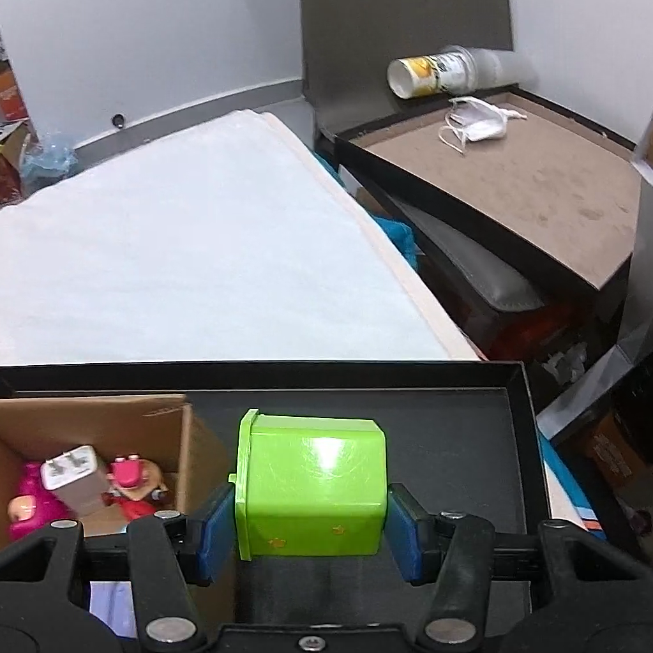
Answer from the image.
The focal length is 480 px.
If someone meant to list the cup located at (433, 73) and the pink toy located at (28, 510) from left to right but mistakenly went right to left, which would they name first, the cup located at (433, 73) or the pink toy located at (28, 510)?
The cup
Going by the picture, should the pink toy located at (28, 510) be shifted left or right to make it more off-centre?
Left
